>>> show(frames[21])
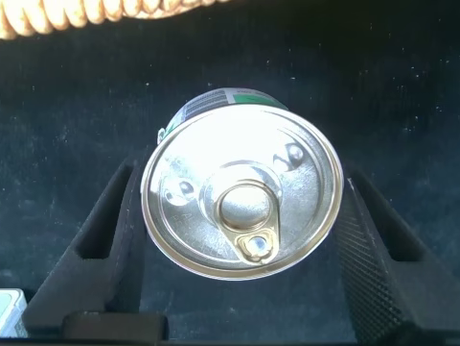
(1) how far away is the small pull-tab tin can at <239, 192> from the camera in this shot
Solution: roughly 0.104 m
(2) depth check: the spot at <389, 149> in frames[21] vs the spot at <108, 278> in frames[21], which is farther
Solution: the spot at <389, 149> in frames[21]
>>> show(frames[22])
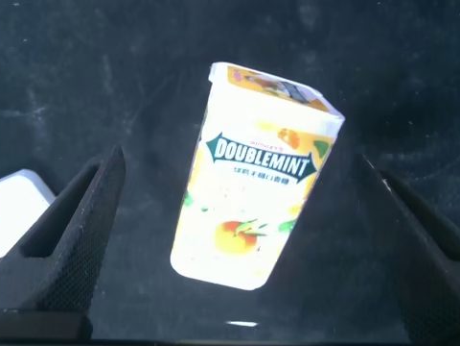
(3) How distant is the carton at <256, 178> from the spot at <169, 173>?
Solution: roughly 0.058 m
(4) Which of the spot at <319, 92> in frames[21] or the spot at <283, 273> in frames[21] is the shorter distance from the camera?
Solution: the spot at <319, 92> in frames[21]
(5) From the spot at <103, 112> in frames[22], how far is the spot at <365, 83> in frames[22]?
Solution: roughly 0.109 m
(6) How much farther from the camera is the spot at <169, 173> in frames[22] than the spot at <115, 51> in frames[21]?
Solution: 0.038 m
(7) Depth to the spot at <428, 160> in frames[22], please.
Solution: roughly 0.143 m
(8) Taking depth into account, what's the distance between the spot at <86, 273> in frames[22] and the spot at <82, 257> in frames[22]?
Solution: roughly 0.005 m
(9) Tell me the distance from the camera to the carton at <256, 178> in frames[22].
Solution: roughly 0.101 m
